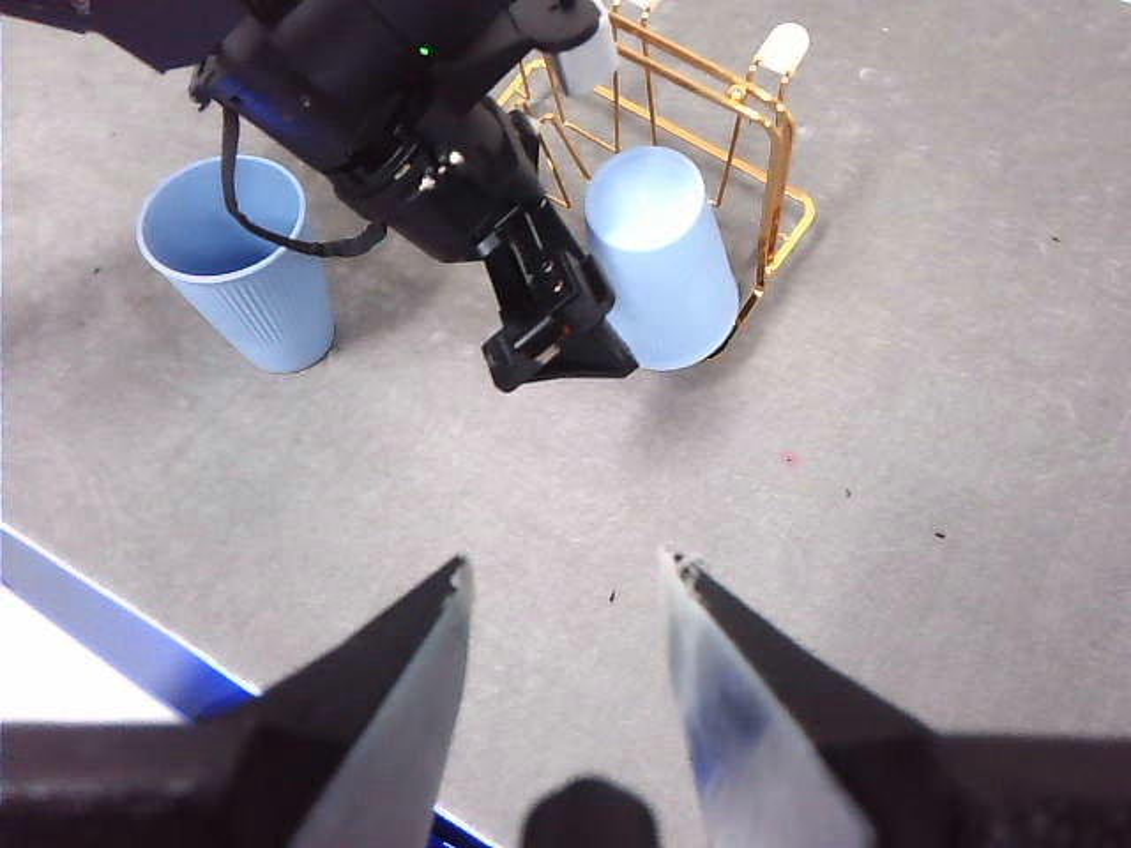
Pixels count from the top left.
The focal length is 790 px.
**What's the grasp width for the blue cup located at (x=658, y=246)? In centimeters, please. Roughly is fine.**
5 cm

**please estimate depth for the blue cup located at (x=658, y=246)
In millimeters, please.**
314 mm

